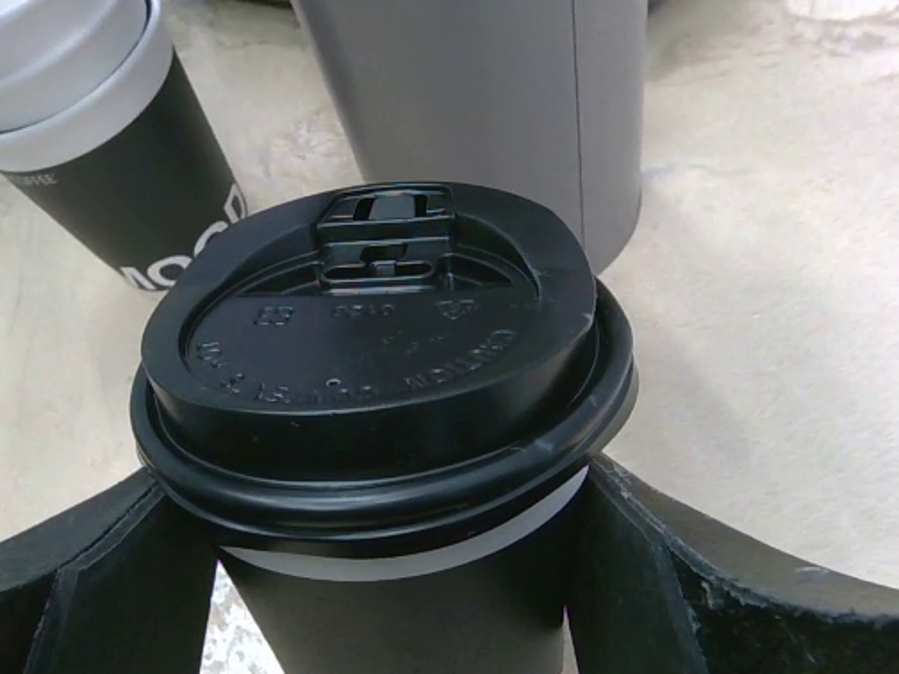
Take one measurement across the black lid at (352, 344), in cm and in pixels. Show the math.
True span ≈ 7.7 cm
Edges: (138, 434), (580, 250)
Span in pixels = √((580 - 138)² + (434 - 250)²) = 479 px
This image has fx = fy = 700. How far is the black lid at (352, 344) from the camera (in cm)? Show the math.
Depth = focal length × true span / span in pixels = 700 × 7.7 / 479 = 11.3 cm
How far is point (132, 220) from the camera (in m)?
0.263
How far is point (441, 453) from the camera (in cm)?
9.2
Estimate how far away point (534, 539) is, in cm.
10.7
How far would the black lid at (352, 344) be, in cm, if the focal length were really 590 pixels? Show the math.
Depth = focal length × true span / span in pixels = 590 × 7.7 / 479 = 9.5 cm
